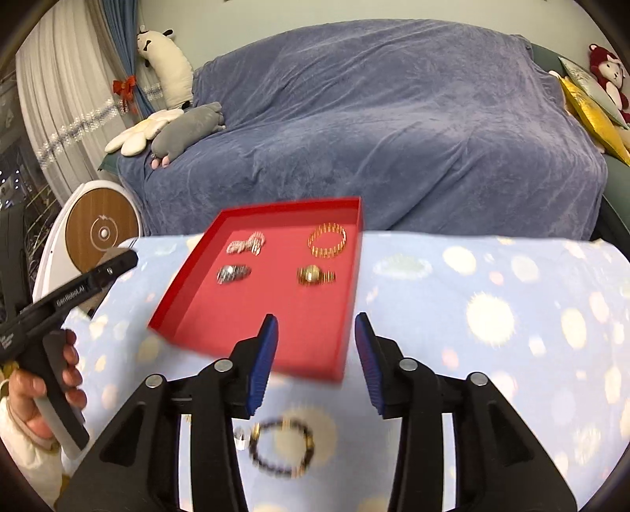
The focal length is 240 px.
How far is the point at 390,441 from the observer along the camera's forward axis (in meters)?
0.159

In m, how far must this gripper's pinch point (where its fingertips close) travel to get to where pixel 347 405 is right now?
0.124

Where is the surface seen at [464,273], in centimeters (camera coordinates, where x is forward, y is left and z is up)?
(26.3, -18.8, -2.3)

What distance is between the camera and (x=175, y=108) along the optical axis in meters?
1.297

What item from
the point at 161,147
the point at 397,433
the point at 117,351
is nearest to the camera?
the point at 397,433

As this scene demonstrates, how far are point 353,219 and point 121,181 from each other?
127.6 cm

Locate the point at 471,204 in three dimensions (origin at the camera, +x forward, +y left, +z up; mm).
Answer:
(621, -478, 158)

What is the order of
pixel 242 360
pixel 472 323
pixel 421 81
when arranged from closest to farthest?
pixel 242 360 < pixel 472 323 < pixel 421 81

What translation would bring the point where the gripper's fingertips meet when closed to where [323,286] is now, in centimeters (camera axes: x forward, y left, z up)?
(16.9, -0.9, -0.2)

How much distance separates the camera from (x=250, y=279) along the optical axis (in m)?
0.334

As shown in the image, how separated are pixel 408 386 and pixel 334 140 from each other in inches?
29.27

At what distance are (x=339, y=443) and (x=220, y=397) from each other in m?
0.172

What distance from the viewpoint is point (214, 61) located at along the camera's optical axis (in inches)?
42.13

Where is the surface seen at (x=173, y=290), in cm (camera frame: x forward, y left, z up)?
(29.2, 19.6, -4.8)

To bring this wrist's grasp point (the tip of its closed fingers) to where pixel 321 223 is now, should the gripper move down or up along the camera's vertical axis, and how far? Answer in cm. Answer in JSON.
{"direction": "up", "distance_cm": 8.6}

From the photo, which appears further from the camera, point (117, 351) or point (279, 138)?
point (279, 138)

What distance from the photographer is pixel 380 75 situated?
0.801 meters

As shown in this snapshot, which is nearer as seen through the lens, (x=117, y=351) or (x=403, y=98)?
(x=117, y=351)

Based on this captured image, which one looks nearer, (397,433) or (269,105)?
(397,433)

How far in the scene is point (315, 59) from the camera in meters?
0.854

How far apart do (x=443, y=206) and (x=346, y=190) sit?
0.309 metres

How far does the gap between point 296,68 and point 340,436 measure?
128.0 centimetres

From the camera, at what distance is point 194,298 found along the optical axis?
329 mm

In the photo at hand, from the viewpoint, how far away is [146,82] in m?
1.175

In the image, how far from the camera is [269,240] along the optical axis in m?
0.386

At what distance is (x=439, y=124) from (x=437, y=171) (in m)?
0.181

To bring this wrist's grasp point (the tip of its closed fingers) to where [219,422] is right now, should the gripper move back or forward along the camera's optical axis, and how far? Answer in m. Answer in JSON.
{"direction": "back", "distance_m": 0.079}
